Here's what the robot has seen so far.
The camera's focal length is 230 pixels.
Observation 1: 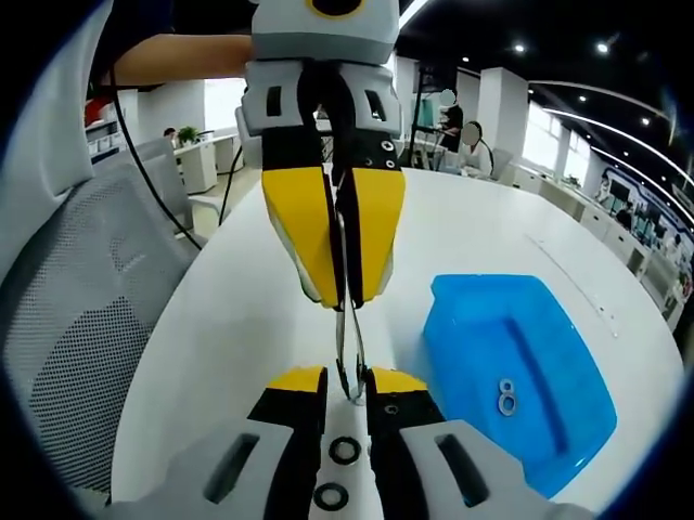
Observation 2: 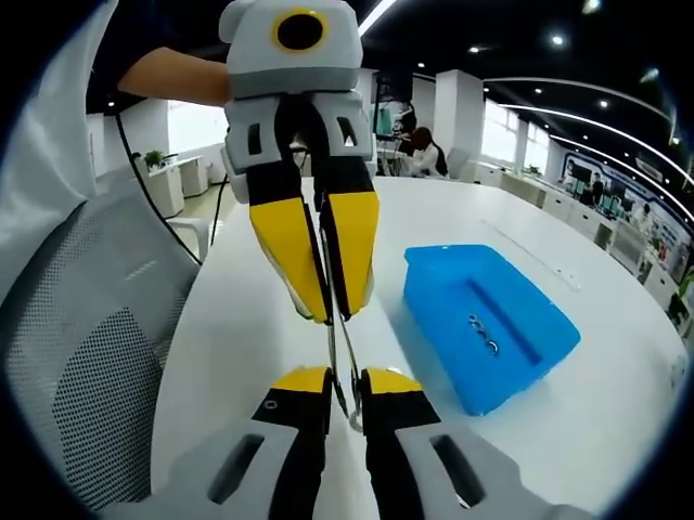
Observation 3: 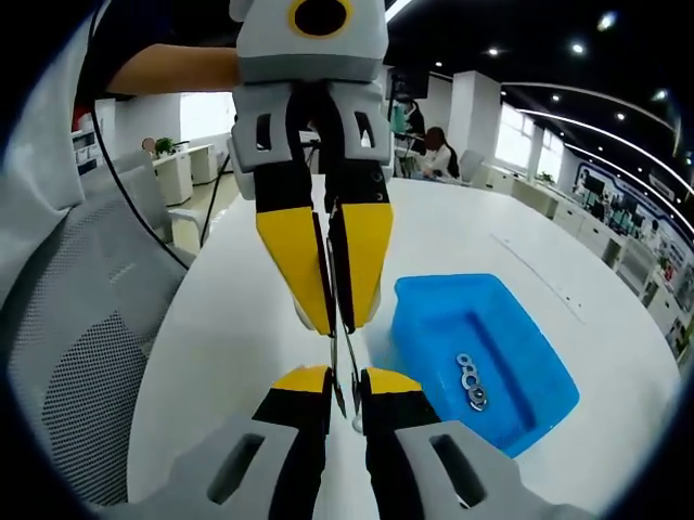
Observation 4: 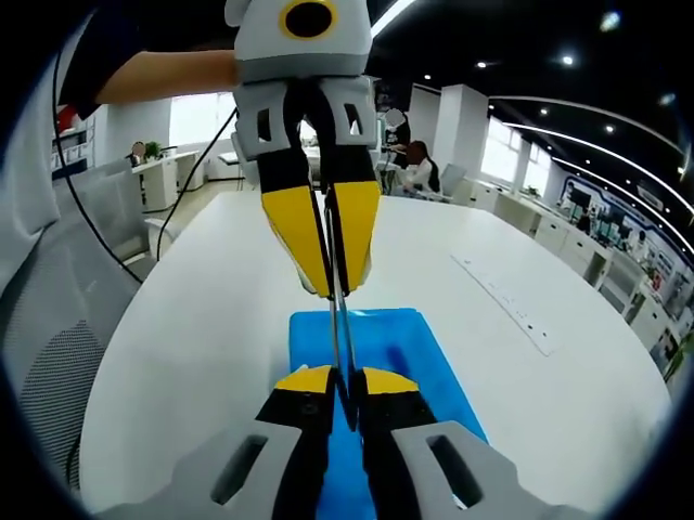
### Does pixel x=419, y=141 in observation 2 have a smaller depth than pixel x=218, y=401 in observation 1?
No

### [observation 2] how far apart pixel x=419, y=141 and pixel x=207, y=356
2374 millimeters

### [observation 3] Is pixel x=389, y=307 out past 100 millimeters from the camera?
Yes

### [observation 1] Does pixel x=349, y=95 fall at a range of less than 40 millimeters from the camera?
No

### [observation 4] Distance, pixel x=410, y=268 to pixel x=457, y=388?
265 millimeters

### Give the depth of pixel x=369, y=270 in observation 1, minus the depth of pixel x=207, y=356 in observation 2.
-86 millimeters

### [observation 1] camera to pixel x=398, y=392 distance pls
79 millimeters

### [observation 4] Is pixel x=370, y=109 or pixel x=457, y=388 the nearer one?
Pixel x=370, y=109

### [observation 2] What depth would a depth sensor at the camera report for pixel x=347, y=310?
81 millimeters

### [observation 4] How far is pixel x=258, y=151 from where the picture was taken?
91 millimeters

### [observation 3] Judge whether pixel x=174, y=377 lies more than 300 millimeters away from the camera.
No

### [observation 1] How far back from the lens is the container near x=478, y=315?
180 millimeters

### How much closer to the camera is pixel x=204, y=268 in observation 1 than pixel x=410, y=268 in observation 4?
159 millimeters

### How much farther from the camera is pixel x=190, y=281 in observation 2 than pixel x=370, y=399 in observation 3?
180 millimeters

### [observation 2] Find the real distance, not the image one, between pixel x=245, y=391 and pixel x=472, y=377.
163 millimeters

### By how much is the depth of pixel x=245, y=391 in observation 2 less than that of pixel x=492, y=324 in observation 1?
43 millimeters

